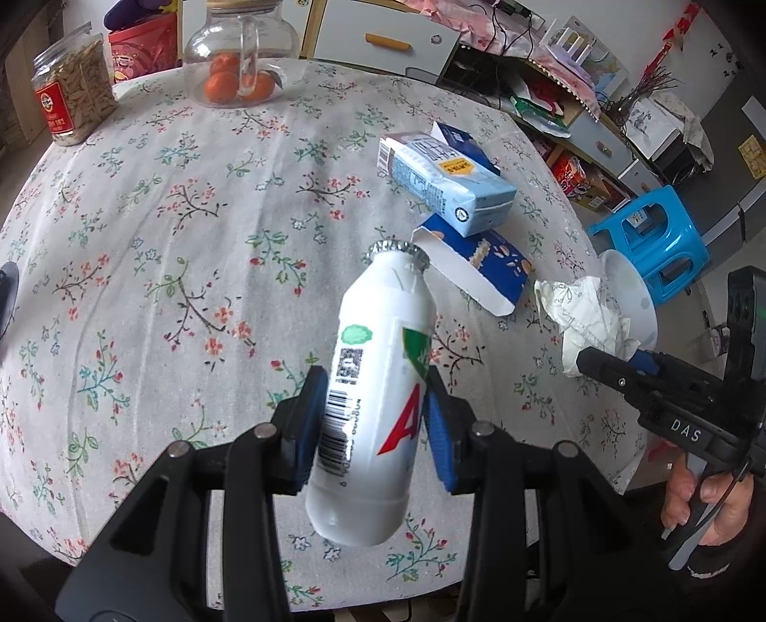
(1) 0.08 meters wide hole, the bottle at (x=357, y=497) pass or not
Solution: yes
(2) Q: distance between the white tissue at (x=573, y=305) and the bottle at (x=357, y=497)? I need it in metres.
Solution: ~0.171 meters
